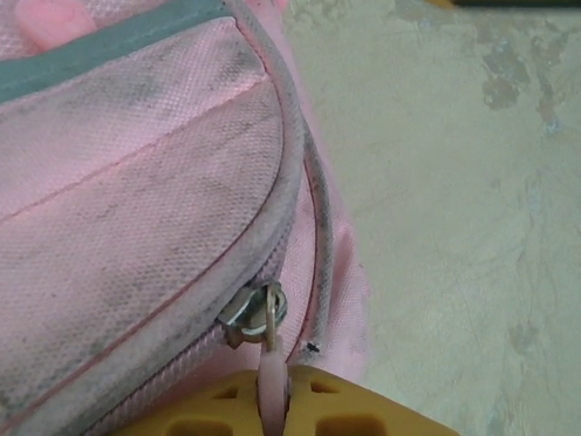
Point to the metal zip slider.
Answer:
[253,312]

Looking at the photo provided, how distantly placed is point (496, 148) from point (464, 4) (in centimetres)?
22.7

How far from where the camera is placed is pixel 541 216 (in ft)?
1.007

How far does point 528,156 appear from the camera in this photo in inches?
12.54

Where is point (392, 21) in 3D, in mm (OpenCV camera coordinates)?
(65, -125, 298)

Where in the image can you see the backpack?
[74, 213]

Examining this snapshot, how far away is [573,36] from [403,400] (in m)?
0.338

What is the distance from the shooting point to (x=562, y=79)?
0.363 m

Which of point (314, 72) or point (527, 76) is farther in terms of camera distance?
point (527, 76)

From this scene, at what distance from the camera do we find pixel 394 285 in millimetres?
241

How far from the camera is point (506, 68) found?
1.103 ft

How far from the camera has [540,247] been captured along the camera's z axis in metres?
0.298

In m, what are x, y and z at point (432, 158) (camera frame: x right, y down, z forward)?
(0.085, -0.035, 0.279)

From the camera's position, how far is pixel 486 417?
243 millimetres

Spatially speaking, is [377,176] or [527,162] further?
[527,162]

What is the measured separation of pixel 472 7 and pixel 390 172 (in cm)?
16.2

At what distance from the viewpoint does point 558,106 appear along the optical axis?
351 mm

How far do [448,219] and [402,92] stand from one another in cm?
8.2
